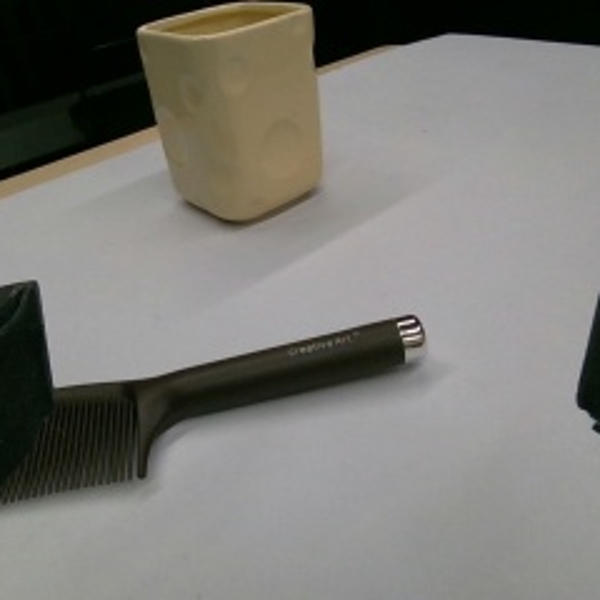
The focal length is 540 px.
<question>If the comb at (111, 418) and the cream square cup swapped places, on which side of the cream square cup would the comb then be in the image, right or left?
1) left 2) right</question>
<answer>2)</answer>
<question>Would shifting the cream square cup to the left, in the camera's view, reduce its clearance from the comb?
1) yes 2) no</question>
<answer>1)</answer>
